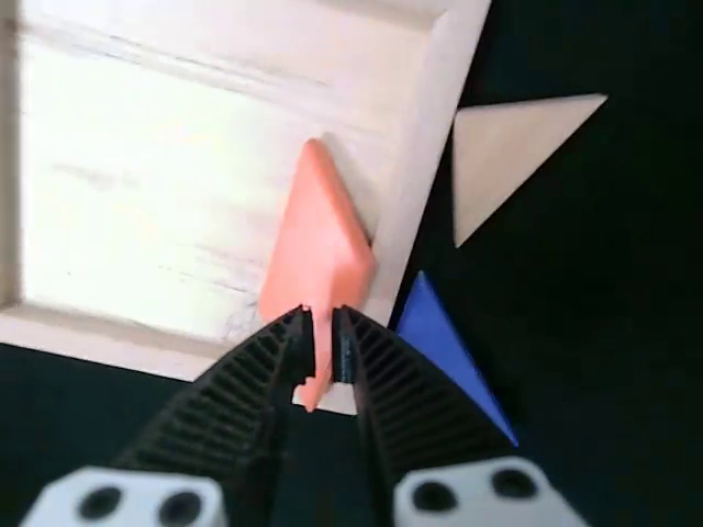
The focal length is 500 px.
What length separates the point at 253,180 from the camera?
0.438ft

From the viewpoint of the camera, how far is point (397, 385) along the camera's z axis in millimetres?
100

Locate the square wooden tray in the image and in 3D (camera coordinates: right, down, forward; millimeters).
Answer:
(143, 187), at (-55, -19, 136)

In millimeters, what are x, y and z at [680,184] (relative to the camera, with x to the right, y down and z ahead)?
(88, -19, 131)

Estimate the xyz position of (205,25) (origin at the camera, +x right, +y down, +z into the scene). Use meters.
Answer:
(-0.033, -0.055, 0.119)

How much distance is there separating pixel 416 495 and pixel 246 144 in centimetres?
9.2

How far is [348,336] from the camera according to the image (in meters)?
0.12

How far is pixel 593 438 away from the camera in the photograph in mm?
166

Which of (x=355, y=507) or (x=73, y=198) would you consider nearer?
(x=73, y=198)

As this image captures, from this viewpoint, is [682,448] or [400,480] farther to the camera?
[682,448]

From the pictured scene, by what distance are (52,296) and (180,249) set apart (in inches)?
1.71

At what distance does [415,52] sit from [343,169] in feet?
0.11

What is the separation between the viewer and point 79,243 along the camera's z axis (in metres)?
0.14

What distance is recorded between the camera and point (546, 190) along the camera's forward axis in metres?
0.13

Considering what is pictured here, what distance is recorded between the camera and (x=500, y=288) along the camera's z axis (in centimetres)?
14.5

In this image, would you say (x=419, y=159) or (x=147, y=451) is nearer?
(x=147, y=451)

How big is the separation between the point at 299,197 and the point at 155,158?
0.04 metres

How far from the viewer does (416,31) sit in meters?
0.12
